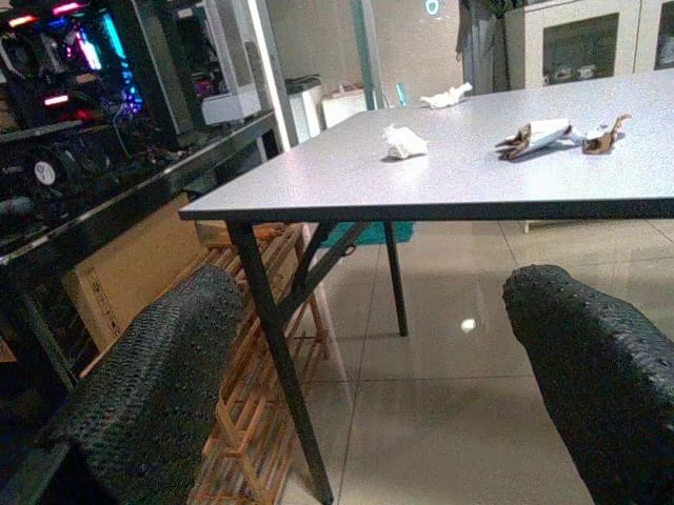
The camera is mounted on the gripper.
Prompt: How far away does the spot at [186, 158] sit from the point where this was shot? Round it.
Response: About 1.16 metres

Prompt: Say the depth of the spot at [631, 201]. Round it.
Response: About 0.38 metres

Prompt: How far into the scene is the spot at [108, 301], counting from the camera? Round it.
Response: About 0.83 metres

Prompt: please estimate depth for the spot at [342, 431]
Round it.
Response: About 1.06 metres

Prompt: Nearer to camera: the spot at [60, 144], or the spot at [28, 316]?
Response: The spot at [28, 316]

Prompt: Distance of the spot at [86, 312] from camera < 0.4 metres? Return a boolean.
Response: False

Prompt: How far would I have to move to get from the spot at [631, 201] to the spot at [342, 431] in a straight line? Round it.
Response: About 0.88 metres

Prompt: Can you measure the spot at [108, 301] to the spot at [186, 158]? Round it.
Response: About 0.48 metres

